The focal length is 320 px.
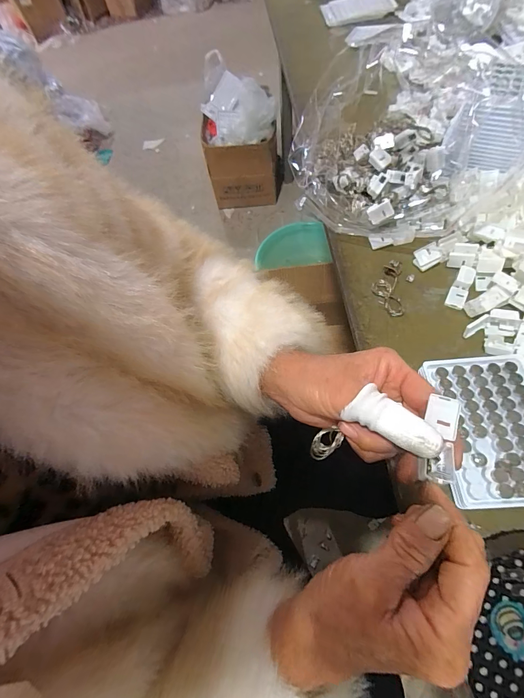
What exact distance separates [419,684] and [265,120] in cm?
171.4

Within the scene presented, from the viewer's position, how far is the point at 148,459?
0.216 meters

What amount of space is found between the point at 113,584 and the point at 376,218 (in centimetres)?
43.0

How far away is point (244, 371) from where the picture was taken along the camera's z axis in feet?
0.866

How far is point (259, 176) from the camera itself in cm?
134.2

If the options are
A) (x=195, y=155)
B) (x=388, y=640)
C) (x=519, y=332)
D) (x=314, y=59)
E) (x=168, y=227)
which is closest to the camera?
(x=388, y=640)

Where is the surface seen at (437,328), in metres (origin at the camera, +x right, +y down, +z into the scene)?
(0.194, -0.023, 0.355)

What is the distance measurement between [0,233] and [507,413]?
0.380m

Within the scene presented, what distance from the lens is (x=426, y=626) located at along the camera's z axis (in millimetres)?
158

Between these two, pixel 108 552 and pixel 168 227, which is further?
pixel 168 227

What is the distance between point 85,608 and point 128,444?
3.75 inches

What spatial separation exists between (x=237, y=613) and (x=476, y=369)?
288 millimetres

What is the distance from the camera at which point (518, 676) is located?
0.226 metres

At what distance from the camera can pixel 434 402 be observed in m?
0.217

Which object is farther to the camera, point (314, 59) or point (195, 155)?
point (195, 155)

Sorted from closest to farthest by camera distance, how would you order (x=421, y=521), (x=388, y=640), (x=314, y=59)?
(x=388, y=640) → (x=421, y=521) → (x=314, y=59)

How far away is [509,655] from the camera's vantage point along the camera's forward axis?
0.232m

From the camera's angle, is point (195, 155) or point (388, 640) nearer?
point (388, 640)

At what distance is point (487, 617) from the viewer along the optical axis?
0.242 m

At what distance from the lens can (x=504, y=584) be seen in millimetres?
250

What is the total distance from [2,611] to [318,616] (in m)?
0.150

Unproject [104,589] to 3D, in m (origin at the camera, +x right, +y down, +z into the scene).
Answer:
(-0.097, 0.149, 0.199)

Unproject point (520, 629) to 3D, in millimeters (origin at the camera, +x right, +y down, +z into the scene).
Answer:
(191, 208, 238)
